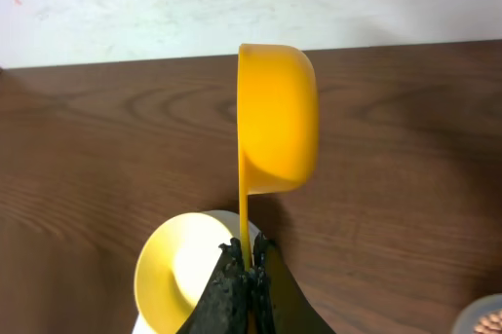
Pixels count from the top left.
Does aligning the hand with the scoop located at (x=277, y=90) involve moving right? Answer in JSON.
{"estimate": true}
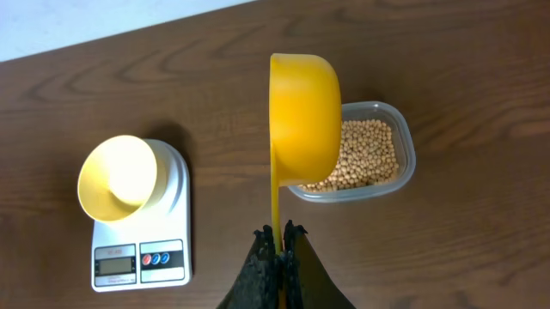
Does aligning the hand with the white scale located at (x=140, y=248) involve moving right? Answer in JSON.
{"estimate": false}
